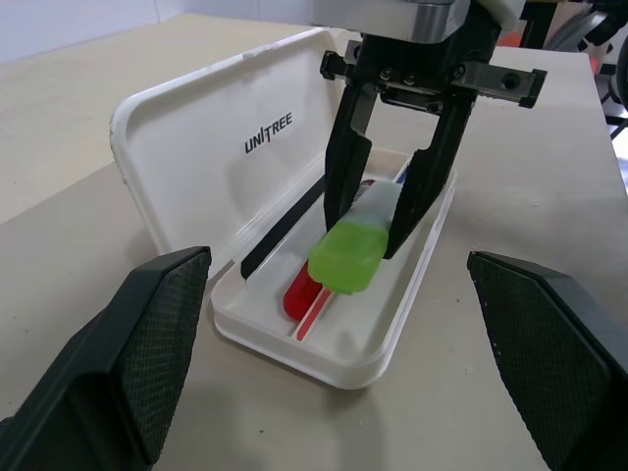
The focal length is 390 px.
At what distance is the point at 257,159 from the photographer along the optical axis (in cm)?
22.5

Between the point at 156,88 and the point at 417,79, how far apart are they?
108mm

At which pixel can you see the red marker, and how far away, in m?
(297, 293), 0.191 m

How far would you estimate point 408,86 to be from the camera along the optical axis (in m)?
0.165

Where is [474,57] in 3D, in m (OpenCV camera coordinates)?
(0.063, -0.071, 0.150)

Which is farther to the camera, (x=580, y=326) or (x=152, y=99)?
(x=152, y=99)

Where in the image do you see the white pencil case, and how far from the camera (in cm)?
(324, 358), 15.5 cm

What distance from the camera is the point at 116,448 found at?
0.061m

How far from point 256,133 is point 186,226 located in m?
0.070

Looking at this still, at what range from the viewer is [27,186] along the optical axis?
295 millimetres

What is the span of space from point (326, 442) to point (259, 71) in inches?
7.23

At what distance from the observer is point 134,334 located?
2.43 inches

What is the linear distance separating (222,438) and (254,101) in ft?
0.544

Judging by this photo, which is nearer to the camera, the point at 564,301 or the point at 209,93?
the point at 564,301

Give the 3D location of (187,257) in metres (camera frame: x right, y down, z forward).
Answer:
(-0.029, 0.005, 0.090)

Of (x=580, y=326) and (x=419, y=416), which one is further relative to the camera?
(x=419, y=416)

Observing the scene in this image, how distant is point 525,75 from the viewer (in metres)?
0.141

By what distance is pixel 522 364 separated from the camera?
7.7 centimetres

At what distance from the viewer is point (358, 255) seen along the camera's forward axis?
163 mm
